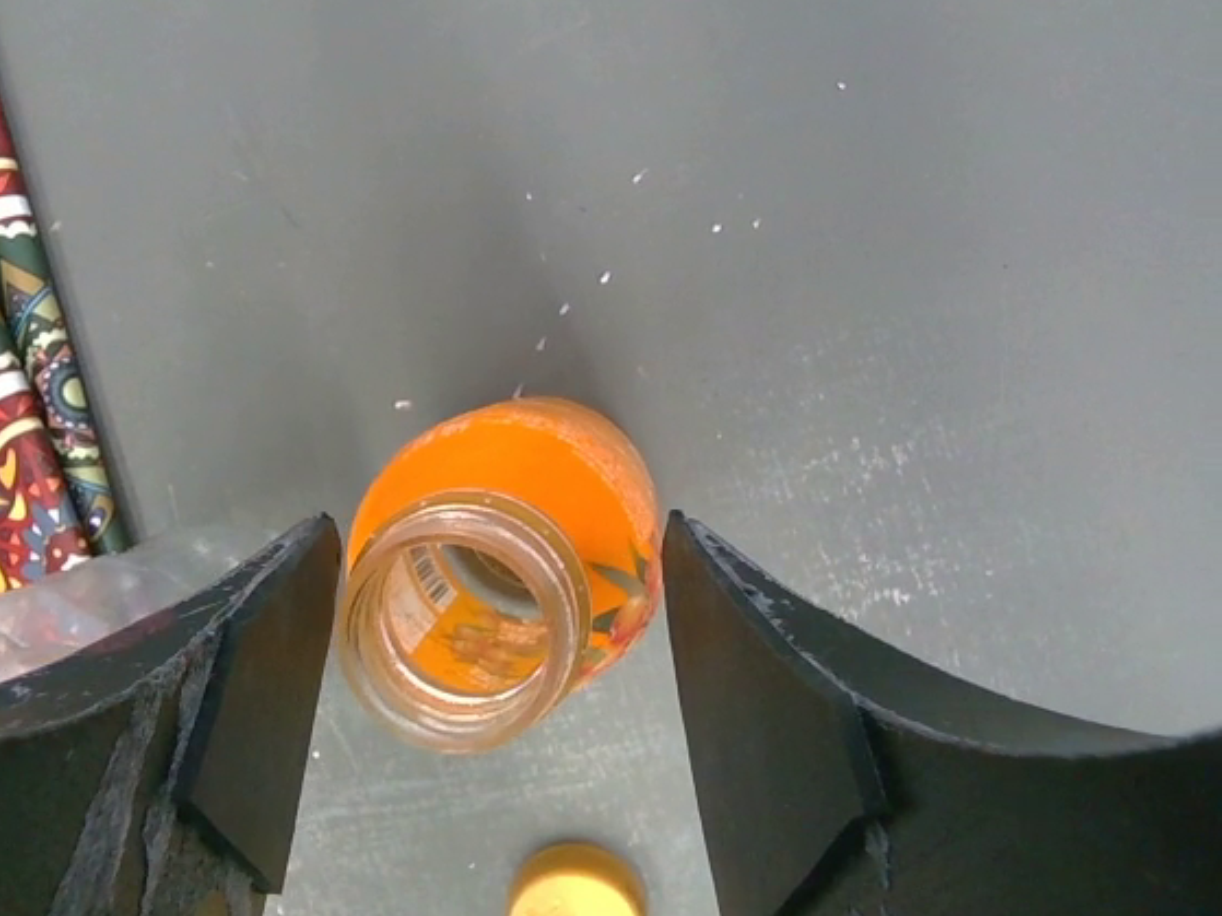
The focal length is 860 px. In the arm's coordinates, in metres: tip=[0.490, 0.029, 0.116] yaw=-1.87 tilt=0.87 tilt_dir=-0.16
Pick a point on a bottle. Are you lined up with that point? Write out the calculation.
Bottle: at (442, 571)
Going straight down, the gripper lands at: (500, 536)
Gap right in the image ≈ -0.009 m
Gap up in the image ≈ -0.006 m
Image right, in the arm's axes = (cos(yaw), sin(yaw)) = (cos(-1.87), sin(-1.87)) = (-0.295, -0.956)
Image up, in the arm's axes = (-sin(yaw), cos(yaw)) = (0.956, -0.295)
Move = gap right × image right + gap up × image up = -0.009 × (-0.295, -0.956) + (-0.006) × (0.956, -0.295) = (-0.003, 0.010) m
Goal = tip + move = (0.490, 0.029) + (-0.003, 0.010) = (0.487, 0.039) m
Length of the move = √((-0.003)² + 0.010²) = 0.010 m
Lined up (within 0.02 m)? 0.010 < 0.02, so yes
